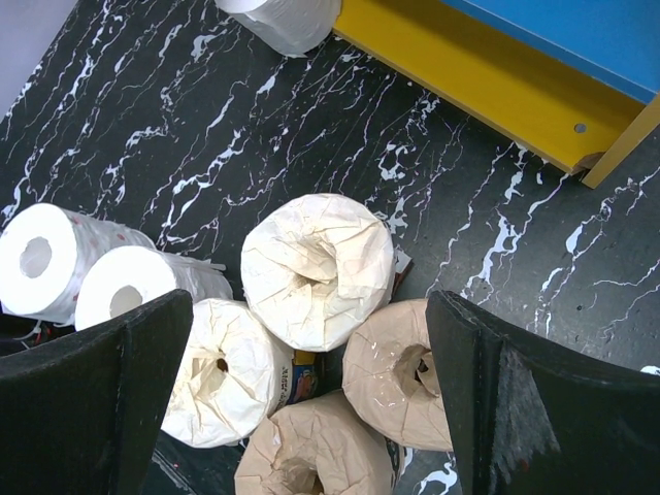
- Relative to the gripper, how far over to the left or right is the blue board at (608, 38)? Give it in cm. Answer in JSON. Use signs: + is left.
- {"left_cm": -18.0}
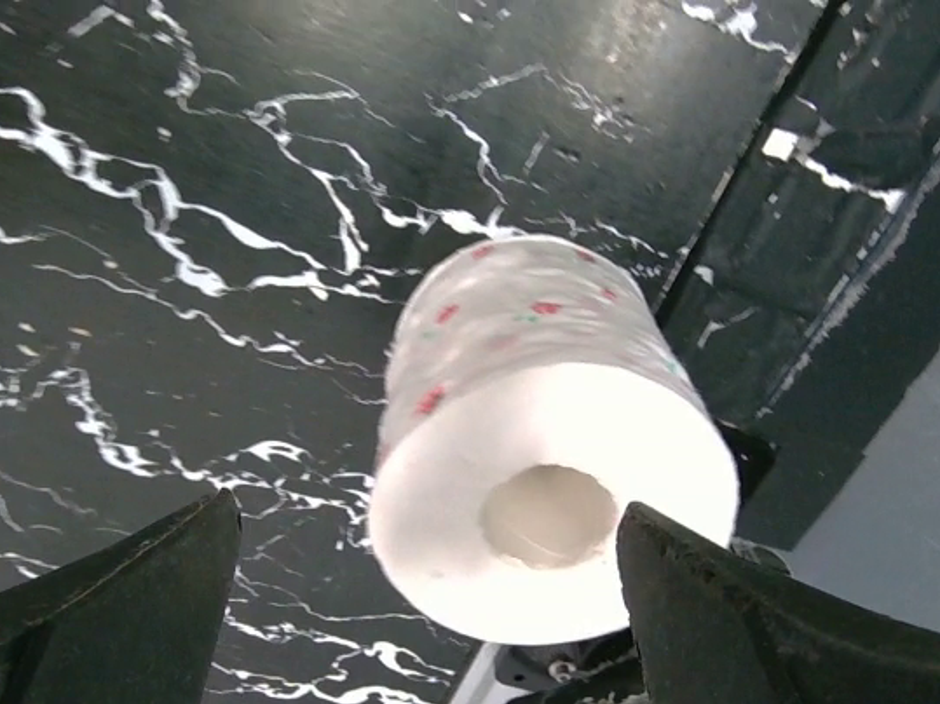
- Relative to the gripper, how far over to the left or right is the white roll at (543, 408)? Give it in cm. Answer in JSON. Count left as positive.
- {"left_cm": -3.1}
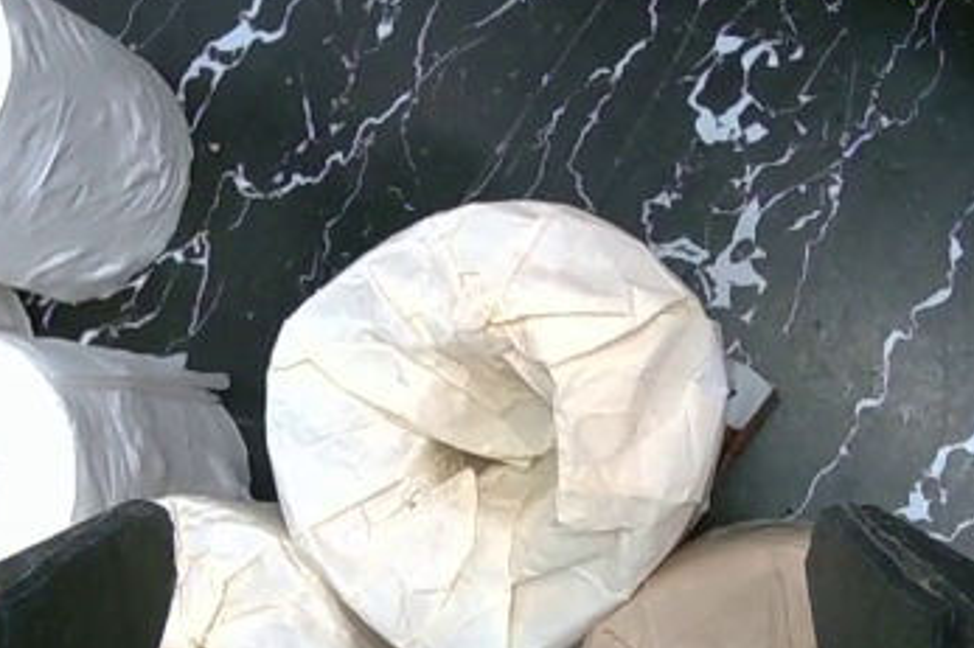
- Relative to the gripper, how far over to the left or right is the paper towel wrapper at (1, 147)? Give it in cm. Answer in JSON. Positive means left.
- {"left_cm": 16.2}
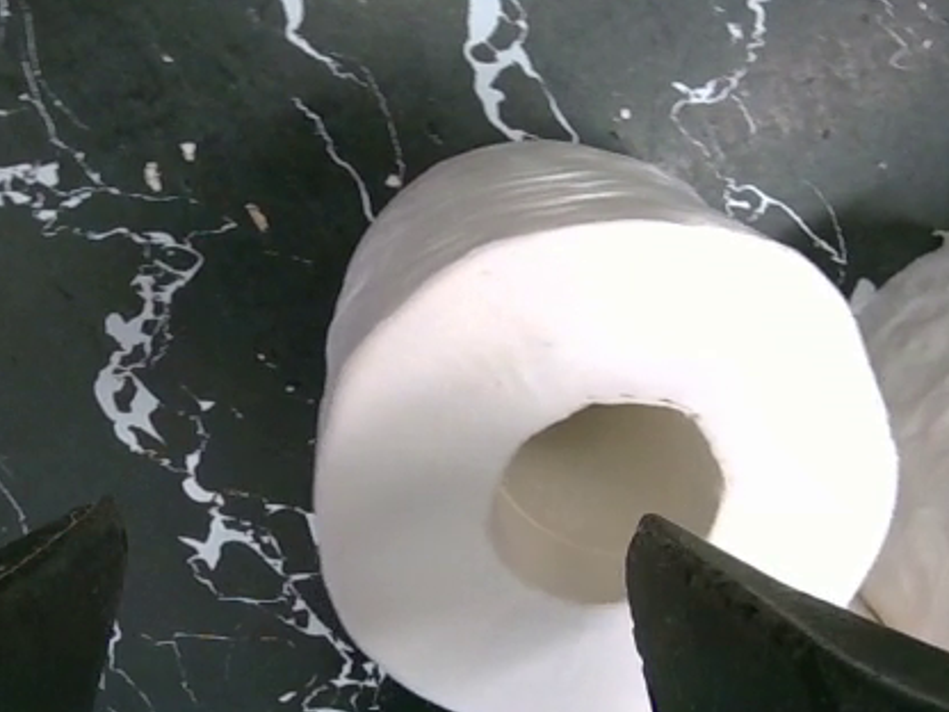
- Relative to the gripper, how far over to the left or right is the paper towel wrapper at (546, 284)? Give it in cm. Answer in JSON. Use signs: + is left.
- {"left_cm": -2.8}
